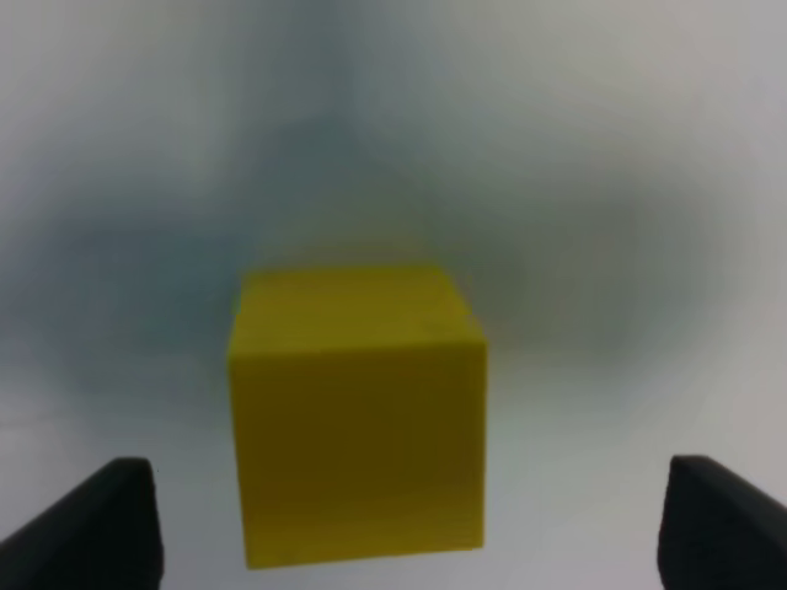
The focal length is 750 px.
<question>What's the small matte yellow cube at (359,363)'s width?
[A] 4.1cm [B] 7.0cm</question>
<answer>A</answer>
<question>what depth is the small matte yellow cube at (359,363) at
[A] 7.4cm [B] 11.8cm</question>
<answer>B</answer>
